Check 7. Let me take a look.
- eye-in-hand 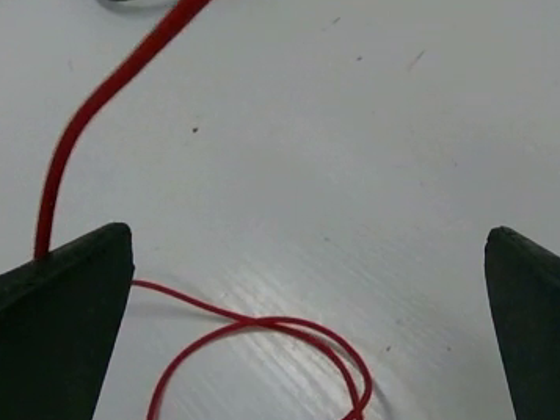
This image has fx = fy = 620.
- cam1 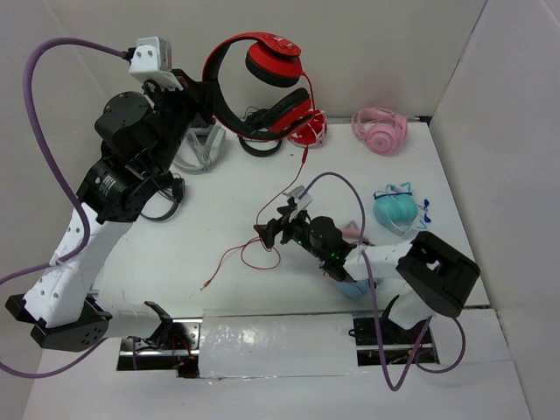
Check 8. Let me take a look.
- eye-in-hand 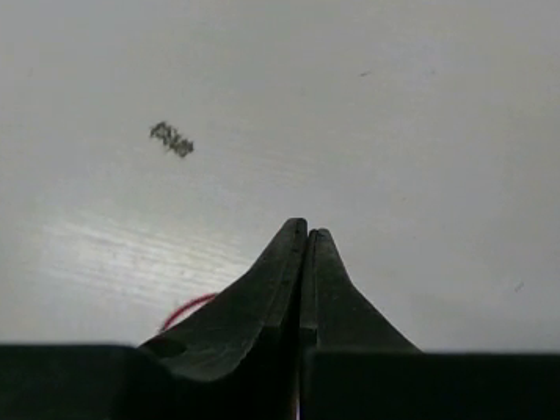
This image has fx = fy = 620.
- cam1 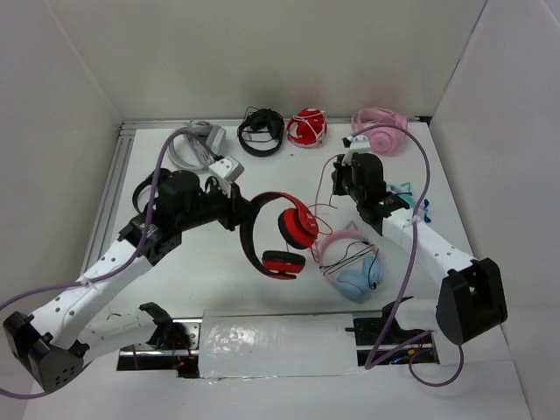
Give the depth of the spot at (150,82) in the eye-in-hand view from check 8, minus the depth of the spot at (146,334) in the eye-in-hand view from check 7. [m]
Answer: 0.062
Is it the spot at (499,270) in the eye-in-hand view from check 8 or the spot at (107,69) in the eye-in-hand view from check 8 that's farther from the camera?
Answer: spot at (107,69) in the eye-in-hand view from check 8
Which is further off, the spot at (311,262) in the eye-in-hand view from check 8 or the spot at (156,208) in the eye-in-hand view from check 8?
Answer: spot at (156,208) in the eye-in-hand view from check 8
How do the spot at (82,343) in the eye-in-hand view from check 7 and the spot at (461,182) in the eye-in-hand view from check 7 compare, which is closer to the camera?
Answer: spot at (82,343) in the eye-in-hand view from check 7
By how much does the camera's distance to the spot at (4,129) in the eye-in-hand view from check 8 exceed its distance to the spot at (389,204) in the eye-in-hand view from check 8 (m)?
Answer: 0.052
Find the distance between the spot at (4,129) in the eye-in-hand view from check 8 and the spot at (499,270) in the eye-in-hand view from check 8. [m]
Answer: 0.297
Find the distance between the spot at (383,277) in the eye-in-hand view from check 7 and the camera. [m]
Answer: 0.286
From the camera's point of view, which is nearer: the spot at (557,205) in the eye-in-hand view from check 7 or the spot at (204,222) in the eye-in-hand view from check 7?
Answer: spot at (557,205) in the eye-in-hand view from check 7
